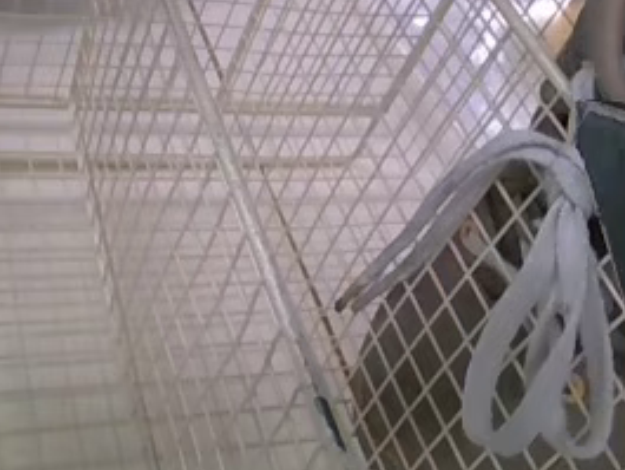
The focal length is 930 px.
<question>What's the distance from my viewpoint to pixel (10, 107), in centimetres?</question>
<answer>38.0 centimeters</answer>
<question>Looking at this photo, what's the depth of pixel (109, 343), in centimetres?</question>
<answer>32.9 centimeters</answer>
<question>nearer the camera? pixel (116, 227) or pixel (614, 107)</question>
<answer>Pixel (614, 107)</answer>
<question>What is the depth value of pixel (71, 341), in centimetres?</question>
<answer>32.5 centimeters</answer>
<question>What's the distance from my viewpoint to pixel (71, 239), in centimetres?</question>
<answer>35.3 centimeters</answer>
